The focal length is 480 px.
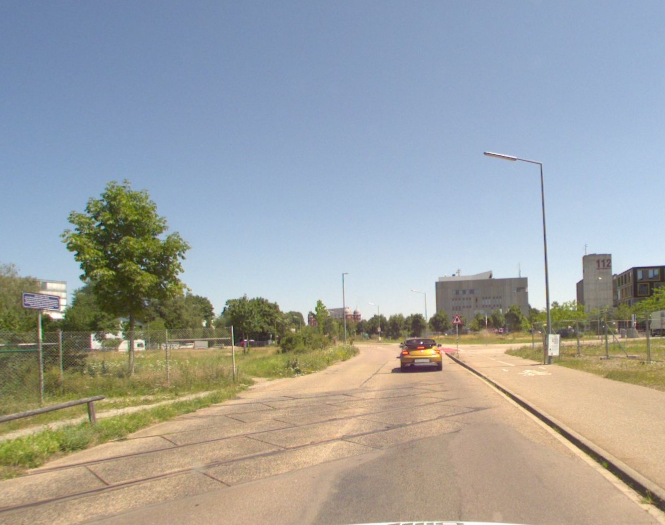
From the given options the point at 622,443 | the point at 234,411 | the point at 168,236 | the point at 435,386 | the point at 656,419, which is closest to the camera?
the point at 622,443

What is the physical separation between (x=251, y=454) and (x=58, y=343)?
37.4 ft

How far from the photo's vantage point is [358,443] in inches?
268

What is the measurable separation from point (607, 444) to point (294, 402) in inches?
308

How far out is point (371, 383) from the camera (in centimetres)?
1613

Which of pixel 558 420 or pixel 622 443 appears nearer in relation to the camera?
pixel 622 443

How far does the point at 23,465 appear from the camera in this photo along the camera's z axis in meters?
6.67

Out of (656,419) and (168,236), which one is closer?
(656,419)

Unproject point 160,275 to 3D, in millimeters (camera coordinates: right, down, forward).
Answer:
(-5821, 572, 18509)

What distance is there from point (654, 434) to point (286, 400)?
8565 millimetres

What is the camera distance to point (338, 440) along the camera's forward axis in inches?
282

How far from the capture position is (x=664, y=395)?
28.7 feet

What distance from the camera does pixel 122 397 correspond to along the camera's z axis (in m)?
15.7

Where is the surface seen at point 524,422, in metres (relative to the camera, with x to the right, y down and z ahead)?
(3.24, 2.63, 7.47)

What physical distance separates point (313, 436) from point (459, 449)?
100.0 inches

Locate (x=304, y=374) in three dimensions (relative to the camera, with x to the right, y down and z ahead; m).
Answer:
(-1.15, 4.88, 21.49)

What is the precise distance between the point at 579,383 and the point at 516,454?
759 centimetres

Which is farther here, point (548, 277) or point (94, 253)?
point (548, 277)

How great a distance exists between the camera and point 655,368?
43.9 feet

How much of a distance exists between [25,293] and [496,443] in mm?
10610

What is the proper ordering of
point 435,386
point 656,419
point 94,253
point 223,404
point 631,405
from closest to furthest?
point 656,419 < point 631,405 < point 223,404 < point 435,386 < point 94,253

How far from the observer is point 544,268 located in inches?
751

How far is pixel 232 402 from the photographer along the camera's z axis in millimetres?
12322
